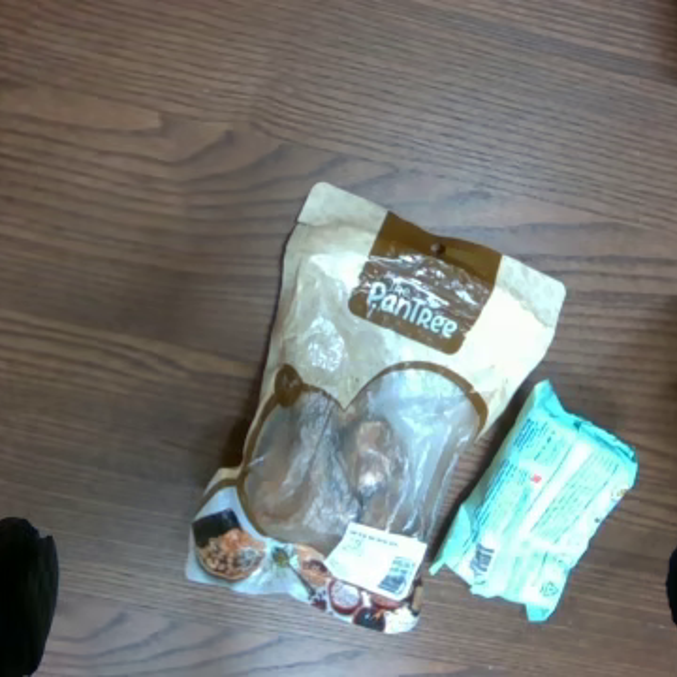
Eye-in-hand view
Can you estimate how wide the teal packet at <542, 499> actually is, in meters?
about 0.073 m
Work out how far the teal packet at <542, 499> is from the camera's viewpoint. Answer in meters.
about 0.341 m
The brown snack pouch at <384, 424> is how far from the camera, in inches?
about 13.2 in
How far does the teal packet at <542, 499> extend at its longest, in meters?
about 0.118 m
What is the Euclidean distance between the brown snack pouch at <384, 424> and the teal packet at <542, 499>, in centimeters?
about 9.9 cm
